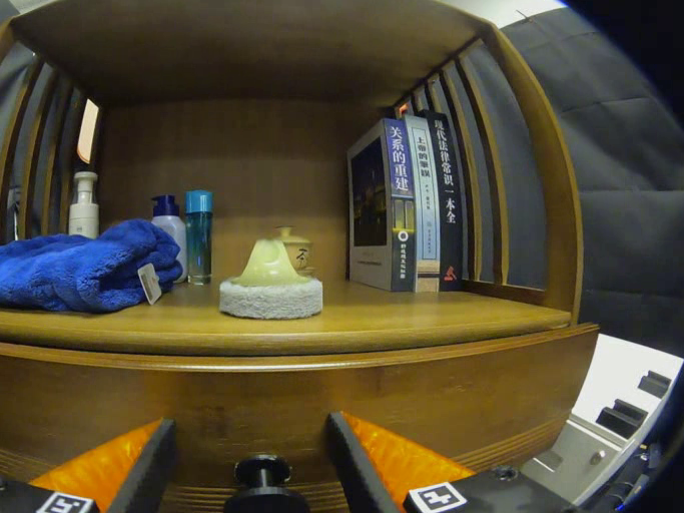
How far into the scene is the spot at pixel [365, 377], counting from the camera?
It's roughly 0.155 metres from the lens.
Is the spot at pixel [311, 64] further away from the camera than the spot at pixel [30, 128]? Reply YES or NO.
YES
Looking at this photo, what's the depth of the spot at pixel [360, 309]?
0.267 metres or so.
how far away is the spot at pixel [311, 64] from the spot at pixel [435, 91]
That's roughly 0.197 metres.
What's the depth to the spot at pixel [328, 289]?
It's roughly 0.410 metres from the lens.
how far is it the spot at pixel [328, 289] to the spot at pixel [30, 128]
0.459 metres
